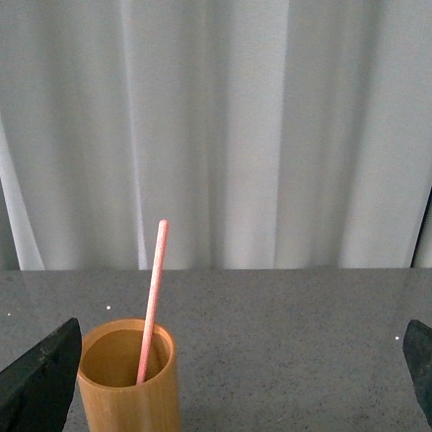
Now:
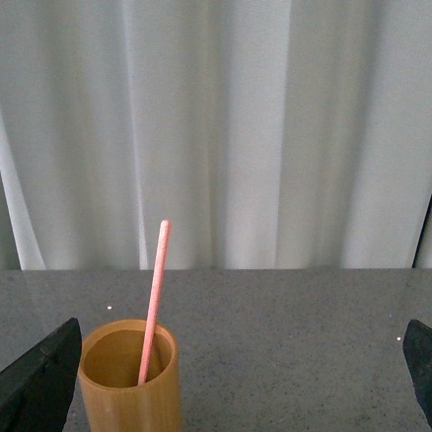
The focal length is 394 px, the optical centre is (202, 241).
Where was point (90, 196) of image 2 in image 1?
[89, 197]
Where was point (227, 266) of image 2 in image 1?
[225, 266]
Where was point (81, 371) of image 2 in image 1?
[80, 370]
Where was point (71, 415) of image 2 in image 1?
[70, 415]
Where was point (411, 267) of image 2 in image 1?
[410, 267]
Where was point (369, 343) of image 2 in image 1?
[367, 342]
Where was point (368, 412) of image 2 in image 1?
[366, 411]
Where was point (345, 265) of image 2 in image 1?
[344, 265]
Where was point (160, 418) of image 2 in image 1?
[158, 418]
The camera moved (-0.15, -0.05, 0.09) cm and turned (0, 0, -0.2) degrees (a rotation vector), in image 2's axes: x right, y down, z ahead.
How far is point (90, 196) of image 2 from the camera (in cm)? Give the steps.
Match in image 1: (89, 197)
Lens distortion: small
Corrected for the turn = (89, 197) rotated by (0, 0, 0.2) degrees = (89, 197)
Parallax in x = 89 − 90 = -1 px, too small to triangulate
Depth ≈ 62.0 cm
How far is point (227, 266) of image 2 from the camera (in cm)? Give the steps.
Match in image 1: (225, 266)
Lens distortion: small
Corrected for the turn = (225, 266) rotated by (0, 0, 0.2) degrees = (225, 266)
Parallax in x = 225 − 227 = -2 px, too small to triangulate
Depth ≈ 66.3 cm
